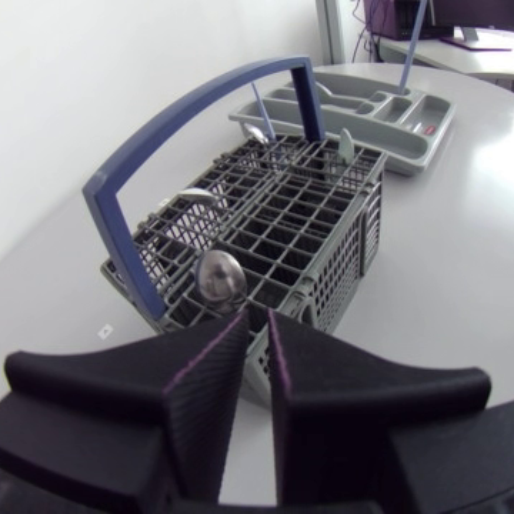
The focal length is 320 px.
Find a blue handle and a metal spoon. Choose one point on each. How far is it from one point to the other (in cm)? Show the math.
Blue handle: pixel (136, 150), depth ≈ 14.3 cm
Metal spoon: pixel (219, 270), depth ≈ 16.6 cm
Difference across the image ≈ 7.1 cm
Depth difference = 16.6 − 14.3 = 2.3 cm
Straight-line distance = √(difference across the image² + depth difference²) = √(7.1² + 2.3²) = 7.5 cm
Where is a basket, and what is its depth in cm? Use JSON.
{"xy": [291, 219], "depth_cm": 23.2}
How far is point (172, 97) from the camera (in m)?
0.752
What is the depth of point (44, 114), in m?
0.494
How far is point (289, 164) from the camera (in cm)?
27.9
